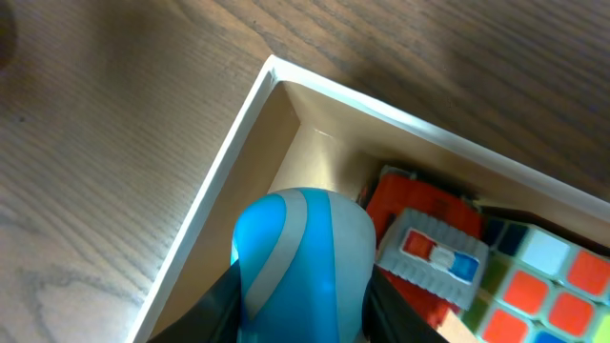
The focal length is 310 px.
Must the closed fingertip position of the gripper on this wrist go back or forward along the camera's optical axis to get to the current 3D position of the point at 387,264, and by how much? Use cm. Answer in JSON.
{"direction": "forward", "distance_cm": 3.2}

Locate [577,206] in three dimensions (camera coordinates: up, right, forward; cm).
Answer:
(-1.2, 8.8, 9.8)

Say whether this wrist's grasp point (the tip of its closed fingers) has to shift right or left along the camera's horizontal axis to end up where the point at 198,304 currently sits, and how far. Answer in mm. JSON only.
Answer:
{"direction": "left", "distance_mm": 23}

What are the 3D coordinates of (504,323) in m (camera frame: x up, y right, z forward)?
(-0.066, 0.087, 0.132)

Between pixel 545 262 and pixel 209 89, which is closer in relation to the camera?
pixel 545 262

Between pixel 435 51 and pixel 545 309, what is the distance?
15.2 cm

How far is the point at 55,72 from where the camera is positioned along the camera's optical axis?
0.725 feet

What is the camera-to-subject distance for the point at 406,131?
104 mm

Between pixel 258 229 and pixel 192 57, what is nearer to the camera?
pixel 258 229

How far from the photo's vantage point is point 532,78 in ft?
0.630

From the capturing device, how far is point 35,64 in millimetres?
223

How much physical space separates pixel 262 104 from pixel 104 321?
0.203m

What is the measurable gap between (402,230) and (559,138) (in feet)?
0.452

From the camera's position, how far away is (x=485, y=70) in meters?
0.195

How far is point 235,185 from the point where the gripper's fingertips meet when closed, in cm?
4.8

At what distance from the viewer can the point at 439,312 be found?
12.8 cm

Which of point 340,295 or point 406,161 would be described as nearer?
point 340,295

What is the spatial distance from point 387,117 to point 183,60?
0.168 m

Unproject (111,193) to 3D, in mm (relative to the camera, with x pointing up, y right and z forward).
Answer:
(-16, -132, 213)

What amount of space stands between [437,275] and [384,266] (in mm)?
21

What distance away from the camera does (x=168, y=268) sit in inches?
3.98

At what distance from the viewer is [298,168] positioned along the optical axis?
7.90 inches

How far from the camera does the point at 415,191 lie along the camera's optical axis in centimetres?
14.8

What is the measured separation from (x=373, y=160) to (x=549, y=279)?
0.340ft

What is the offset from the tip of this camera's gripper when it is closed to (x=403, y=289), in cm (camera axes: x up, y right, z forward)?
(-1.5, 4.2, 3.3)

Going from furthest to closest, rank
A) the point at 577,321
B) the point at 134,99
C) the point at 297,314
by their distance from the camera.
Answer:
1. the point at 134,99
2. the point at 577,321
3. the point at 297,314

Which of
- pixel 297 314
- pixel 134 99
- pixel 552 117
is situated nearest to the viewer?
pixel 297 314
